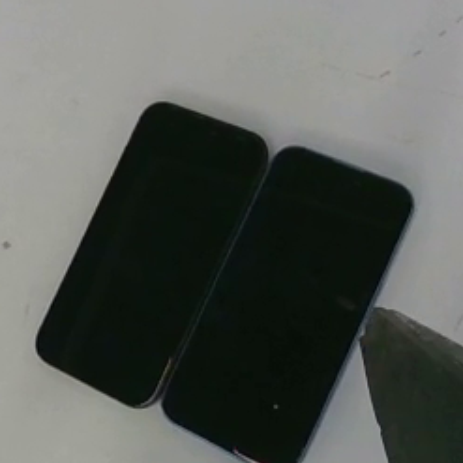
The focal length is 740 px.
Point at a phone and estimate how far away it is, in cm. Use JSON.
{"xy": [257, 368], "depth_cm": 33.9}
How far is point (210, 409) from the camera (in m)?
0.341
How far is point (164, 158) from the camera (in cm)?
37.5
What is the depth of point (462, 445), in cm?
10.4
